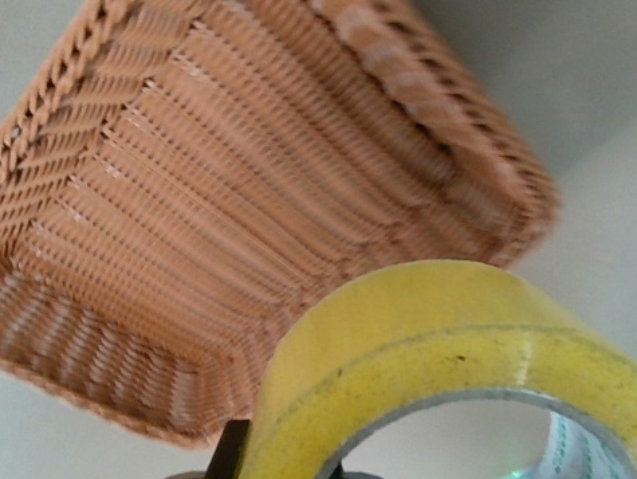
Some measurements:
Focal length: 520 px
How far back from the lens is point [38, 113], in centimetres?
23.7 centimetres.
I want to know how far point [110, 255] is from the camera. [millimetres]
359 millimetres.
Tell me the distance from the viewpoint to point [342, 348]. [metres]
0.106 metres.
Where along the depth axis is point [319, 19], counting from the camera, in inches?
10.5 inches.
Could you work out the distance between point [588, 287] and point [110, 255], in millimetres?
350 millimetres.
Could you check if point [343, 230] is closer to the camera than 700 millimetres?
Yes.
